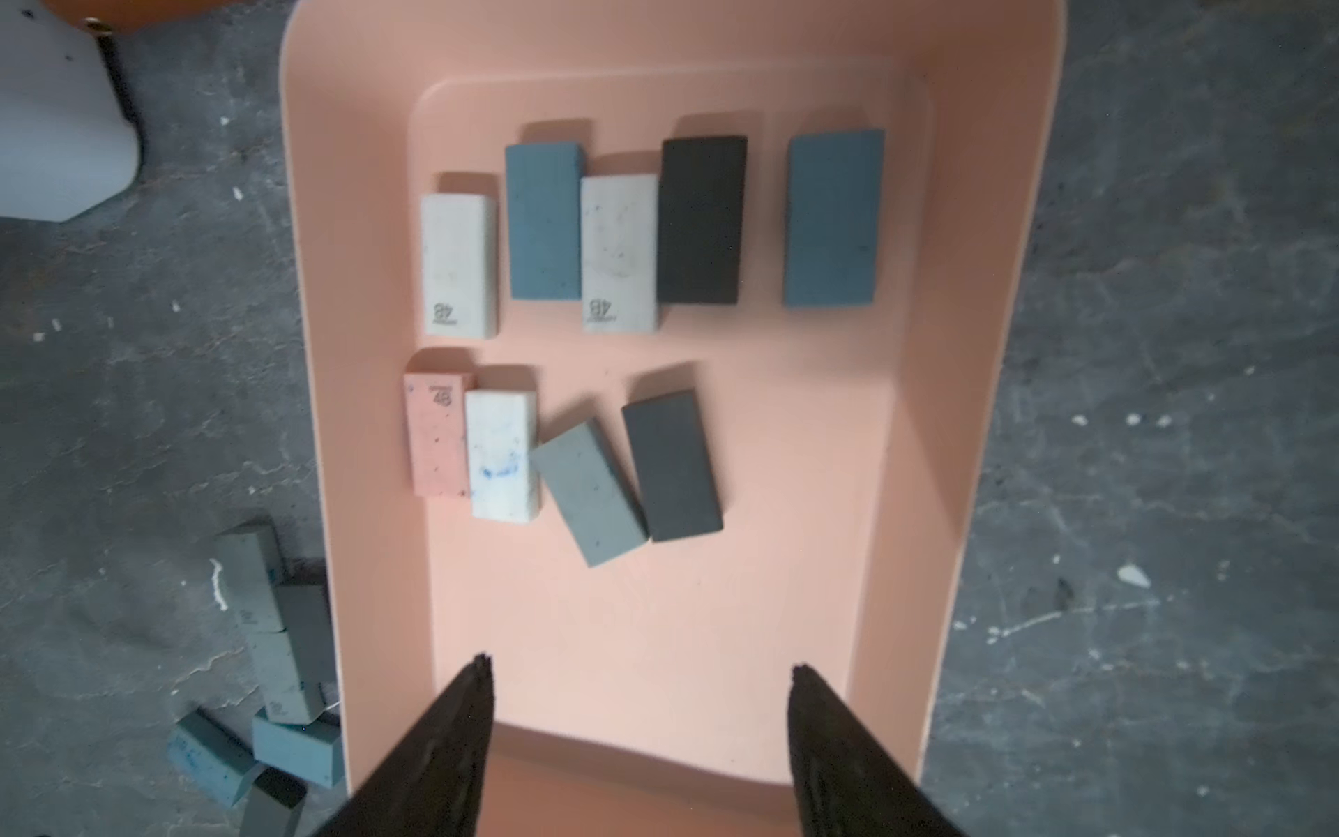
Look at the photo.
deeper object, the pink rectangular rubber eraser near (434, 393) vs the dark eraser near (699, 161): pink rectangular rubber eraser
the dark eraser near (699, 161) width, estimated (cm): 2.5
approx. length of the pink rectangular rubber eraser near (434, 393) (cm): 4.4
